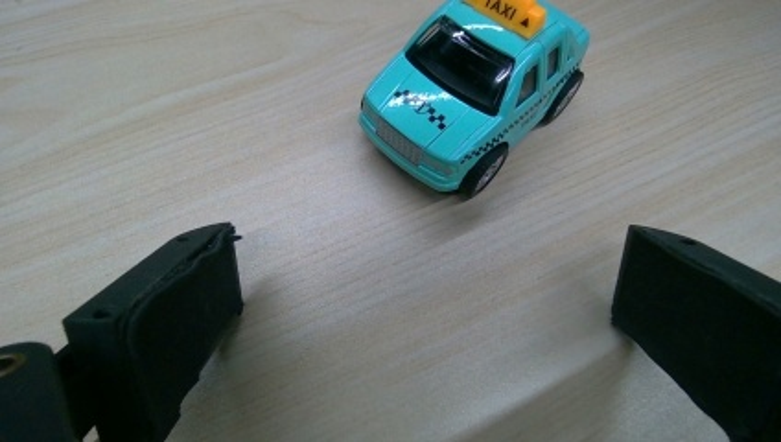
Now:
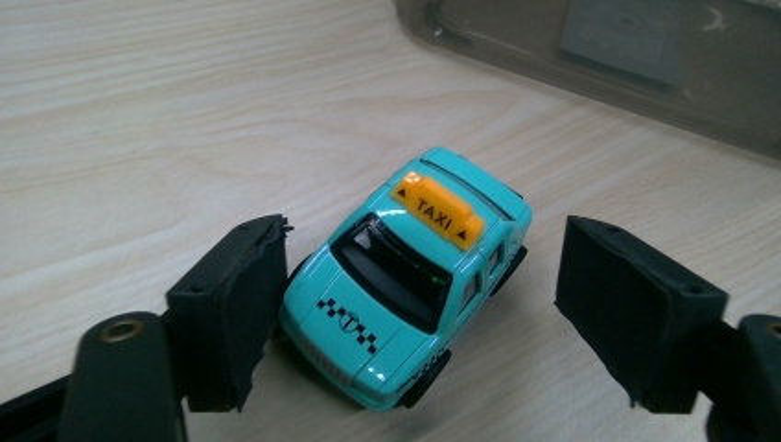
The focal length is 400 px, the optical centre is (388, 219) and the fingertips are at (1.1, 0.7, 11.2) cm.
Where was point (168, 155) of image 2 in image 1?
[267, 10]
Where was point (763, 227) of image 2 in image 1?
out of view
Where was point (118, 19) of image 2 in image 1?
out of view
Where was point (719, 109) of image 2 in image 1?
out of view
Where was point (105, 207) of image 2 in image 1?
[221, 48]
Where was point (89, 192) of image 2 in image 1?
[206, 39]
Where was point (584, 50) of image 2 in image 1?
out of view
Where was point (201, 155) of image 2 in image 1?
[295, 9]
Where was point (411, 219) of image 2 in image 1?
[479, 16]
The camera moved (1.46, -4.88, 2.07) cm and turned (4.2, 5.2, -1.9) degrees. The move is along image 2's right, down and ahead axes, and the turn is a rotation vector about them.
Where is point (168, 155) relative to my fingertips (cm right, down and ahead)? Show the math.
Same point in image 1: (267, 10)
Lens distortion: small
With the camera's turn undone = (267, 10) rotated by (-4.2, -5.2, 1.9) degrees = (238, 36)
Parallax in y = 36 - 155 = -119 px
Pixels from centre = 36 - 219 = -183 px
Depth = (focal length * move down - pixels from centre * move ahead) / parallax = (400 * (-4.88) - (-183) * 2.07) / (-119) = (-1952 - (-378.81)) / (-119) = -1573.19 / (-119) = 13.2 cm
Right of the camera = (x - centre x) * depth / focal length = (168 - 388) * 13.2 / 400 = -7.3 cm
Down from the camera = (y - centre y) * depth / focal length = (155 - 219) * 13.2 / 400 = -2.1 cm
Offset = (right, down, depth) - fingertips = (-7.3, -2.1, 13.2) - (1.1, 0.7, 11.2) = (-8.4, -2.8, 2.0) cm
Between the fingers? no
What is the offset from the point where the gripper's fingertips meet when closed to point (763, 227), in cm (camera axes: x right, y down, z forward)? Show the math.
Same point in image 1: out of view, so can't triangulate
Estimated depth ~ 14.0 cm
Right of the camera ~ 13.3 cm
Down from the camera ~ 0.3 cm
Offset = (right, down, depth) - fingertips = (13.3, 0.3, 14.0) - (1.1, 0.7, 11.2) = (12.2, -0.4, 2.8) cm
Between the fingers? no
